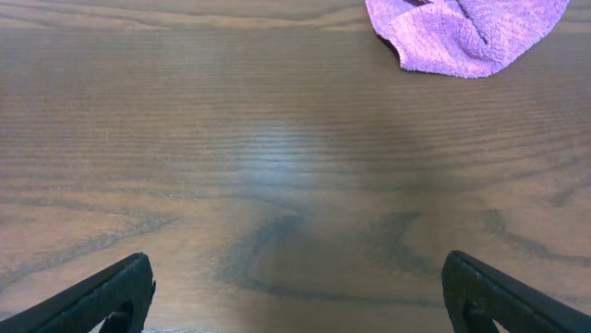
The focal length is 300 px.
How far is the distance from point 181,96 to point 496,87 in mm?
269

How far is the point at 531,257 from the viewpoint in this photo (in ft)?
0.628

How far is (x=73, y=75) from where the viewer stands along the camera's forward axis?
24.5cm

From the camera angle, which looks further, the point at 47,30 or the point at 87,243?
the point at 47,30

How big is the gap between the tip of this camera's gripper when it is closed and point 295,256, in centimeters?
9.4

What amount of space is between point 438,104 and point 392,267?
0.467 feet

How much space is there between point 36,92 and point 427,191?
0.308m

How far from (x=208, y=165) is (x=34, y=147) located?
0.126 metres

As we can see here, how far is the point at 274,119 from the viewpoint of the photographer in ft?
0.766

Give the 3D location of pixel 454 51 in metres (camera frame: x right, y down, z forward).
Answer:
(0.137, -0.096, 0.251)

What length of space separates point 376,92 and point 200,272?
19.1 centimetres

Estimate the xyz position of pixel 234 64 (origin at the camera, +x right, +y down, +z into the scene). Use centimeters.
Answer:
(-5.1, -8.7, 25.9)

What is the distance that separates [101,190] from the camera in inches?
7.88

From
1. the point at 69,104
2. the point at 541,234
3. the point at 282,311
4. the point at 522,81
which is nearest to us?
the point at 282,311

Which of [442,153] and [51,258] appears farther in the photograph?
[442,153]

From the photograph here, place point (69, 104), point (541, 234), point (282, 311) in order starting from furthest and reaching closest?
point (69, 104) > point (541, 234) > point (282, 311)

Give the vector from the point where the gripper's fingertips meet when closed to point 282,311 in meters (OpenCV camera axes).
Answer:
(-0.006, 0.049, 0.077)

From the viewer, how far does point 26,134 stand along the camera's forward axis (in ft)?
0.712

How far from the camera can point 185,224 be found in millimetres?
192

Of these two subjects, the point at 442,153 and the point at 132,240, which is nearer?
the point at 132,240

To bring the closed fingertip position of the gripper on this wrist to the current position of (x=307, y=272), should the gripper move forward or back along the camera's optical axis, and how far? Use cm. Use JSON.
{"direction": "forward", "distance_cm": 8.7}

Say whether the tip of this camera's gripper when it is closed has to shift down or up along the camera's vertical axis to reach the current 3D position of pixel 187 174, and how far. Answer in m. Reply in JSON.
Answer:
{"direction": "up", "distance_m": 0.028}

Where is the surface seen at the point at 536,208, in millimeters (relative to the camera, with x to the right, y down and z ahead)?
(171, 30, 208)

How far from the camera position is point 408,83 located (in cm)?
25.8

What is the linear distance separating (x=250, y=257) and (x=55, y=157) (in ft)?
0.514

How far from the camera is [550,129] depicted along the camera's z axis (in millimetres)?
241

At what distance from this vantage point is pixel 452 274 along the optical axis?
90 millimetres
